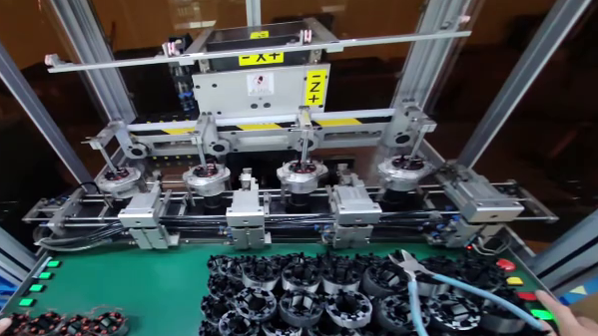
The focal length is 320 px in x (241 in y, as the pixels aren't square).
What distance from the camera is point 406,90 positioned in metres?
1.264

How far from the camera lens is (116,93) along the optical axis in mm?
1128

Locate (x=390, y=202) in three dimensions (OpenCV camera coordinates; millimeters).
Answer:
(172, 97, 674)

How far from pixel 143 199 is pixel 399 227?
476 mm

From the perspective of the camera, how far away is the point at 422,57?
3.905ft

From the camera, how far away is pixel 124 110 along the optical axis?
1.186m

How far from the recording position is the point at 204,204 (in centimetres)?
64.4

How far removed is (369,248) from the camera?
0.588 metres

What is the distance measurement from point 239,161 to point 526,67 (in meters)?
0.628

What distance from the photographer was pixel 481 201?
0.541m

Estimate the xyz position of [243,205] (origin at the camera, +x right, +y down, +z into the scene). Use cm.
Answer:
(-8.9, 8.0, 50.4)

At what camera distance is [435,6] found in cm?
111.4

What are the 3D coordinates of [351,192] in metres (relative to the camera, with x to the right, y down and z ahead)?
(0.082, 0.058, 0.553)

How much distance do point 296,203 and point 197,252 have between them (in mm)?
247

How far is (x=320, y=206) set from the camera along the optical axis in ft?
2.402
